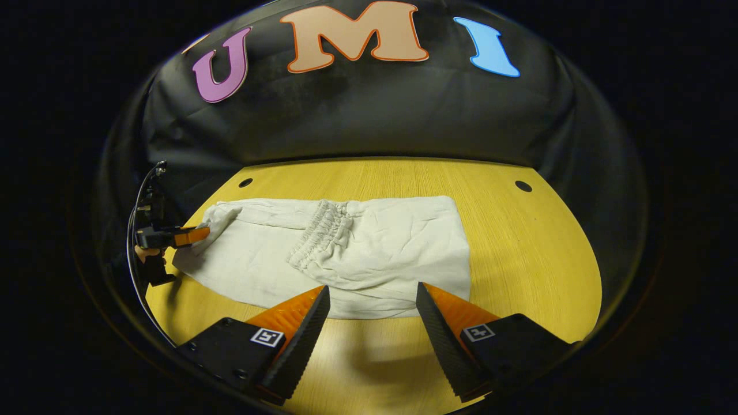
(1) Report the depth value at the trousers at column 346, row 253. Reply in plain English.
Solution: 27.3 cm from the camera.
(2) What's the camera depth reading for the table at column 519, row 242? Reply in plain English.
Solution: About 26.0 cm from the camera.
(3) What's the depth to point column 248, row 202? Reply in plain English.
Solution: That's 43.2 cm.
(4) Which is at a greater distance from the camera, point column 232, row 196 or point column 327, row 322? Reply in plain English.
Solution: Point column 232, row 196 is further.
